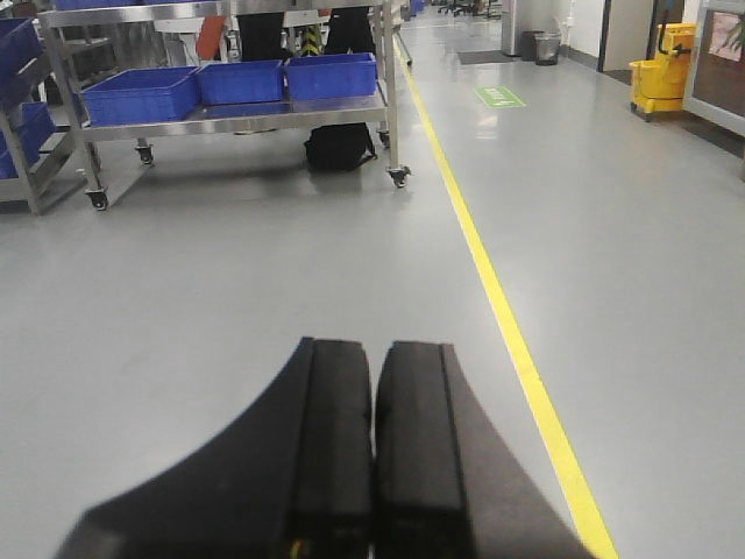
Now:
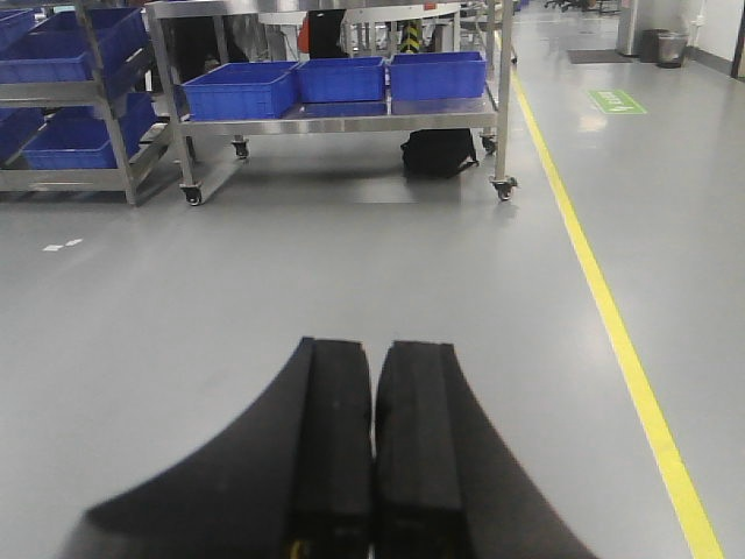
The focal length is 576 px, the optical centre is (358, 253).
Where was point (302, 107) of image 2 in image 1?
[204, 109]
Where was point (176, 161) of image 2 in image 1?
[79, 169]
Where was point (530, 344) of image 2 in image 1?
[424, 306]
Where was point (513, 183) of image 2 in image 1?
[407, 171]
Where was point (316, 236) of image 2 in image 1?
[226, 231]
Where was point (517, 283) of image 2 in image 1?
[413, 257]
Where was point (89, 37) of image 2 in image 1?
out of view
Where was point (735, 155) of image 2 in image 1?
[598, 138]
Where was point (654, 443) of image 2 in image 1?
[525, 373]
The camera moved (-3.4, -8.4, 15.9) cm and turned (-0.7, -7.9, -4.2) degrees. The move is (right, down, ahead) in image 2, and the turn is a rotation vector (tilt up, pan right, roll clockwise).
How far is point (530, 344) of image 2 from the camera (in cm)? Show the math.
In image 1: (424, 306)
Lens distortion: small
Corrected for the turn = (424, 306) rotated by (0.7, 7.9, 4.2) degrees = (502, 308)
Parallax in y = 308 − 344 = -36 px
Pixels from centre = 308 − 253 = 55 px
Depth = (focal length × move down − pixels from centre × move ahead) / parallax = (576 × (-8.4) − 55 × 15.9) / (-36) = (-4838.4 − 874.5) / (-36) = -5712.9 / (-36) = 158.7 cm
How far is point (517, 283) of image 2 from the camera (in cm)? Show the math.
In image 1: (413, 257)
Lens distortion: small
Corrected for the turn = (413, 257) rotated by (0.7, 7.9, 4.2) degrees = (494, 257)
Parallax in y = 257 − 283 = -26 px
Pixels from centre = 257 − 253 = 4 px
Depth = (focal length × move down − pixels from centre × move ahead) / parallax = (576 × (-8.4) − 4 × 15.9) / (-26) = (-4838.4 − 63.6) / (-26) = -4902 / (-26) = 188.5 cm
